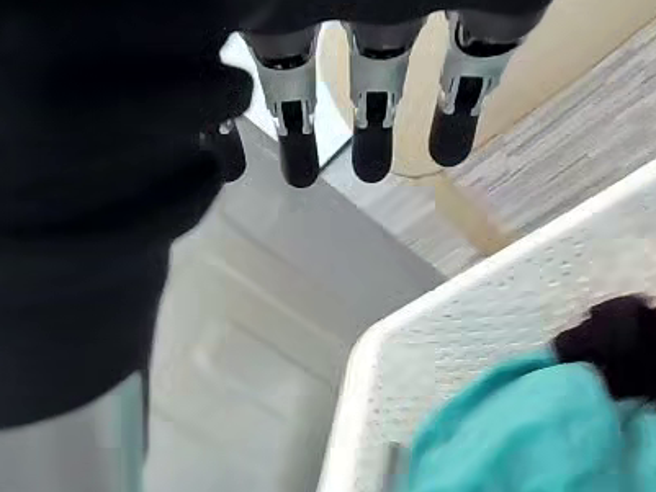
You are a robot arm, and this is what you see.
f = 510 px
the spot at (521,380) camera depth:
293mm
the spot at (4,381) distance from lens:
59mm
3D distance between the spot at (136,295) and the spot at (485,18):
81mm
estimated depth of the spot at (92,384):
64mm
camera depth of the spot at (136,295):
63mm
the spot at (470,71) range from camera:
136mm
